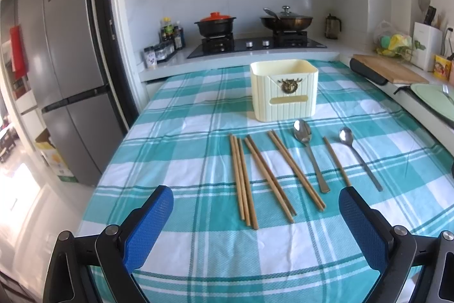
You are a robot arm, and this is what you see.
Question: For a 13 cm opening, is the cream utensil holder located at (x=284, y=87) narrow enough?
A) Yes B) No
Answer: B

Question: Please tell me the depth of the chopstick located at (x=275, y=138) as seen from the camera.
A) 23 cm B) 44 cm C) 85 cm
Answer: B

Question: What depth does the camera see the fridge located at (x=96, y=106) at?
A) 31 cm B) 85 cm C) 51 cm D) 18 cm
Answer: B

